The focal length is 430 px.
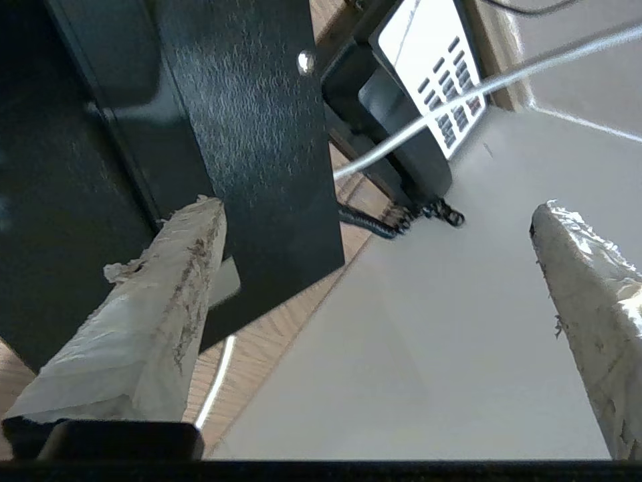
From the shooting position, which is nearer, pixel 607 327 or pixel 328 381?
pixel 607 327

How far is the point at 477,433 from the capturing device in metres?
0.38

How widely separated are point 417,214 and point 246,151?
316mm

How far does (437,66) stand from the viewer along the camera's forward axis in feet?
1.29

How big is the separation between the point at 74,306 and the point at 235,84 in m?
0.12

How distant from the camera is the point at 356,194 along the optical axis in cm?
46.3

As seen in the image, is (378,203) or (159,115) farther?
(378,203)

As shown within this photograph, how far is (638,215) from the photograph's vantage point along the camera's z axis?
0.37 metres

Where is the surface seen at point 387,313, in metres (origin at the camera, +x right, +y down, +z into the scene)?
(0.074, 0.081, 0.477)

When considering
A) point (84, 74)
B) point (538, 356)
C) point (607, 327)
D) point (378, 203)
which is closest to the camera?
point (607, 327)

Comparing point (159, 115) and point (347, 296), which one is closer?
point (159, 115)

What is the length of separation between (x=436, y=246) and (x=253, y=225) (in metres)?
0.30

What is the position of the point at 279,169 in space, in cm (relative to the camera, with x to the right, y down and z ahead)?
(-2.0, -3.5, 21.7)

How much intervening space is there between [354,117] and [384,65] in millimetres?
54

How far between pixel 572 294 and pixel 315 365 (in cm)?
43.4

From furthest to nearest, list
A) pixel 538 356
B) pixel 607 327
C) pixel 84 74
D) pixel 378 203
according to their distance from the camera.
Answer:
pixel 378 203 → pixel 538 356 → pixel 84 74 → pixel 607 327

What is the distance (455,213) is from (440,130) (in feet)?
0.30

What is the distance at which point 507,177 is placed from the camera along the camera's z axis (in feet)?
1.50

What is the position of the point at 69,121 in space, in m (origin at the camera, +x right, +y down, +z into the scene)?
(-0.087, -0.042, 0.154)

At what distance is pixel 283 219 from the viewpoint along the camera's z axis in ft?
0.77

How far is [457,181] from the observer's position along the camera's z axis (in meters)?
0.49

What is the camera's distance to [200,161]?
7.37 inches

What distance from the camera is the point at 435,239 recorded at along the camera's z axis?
0.48 meters
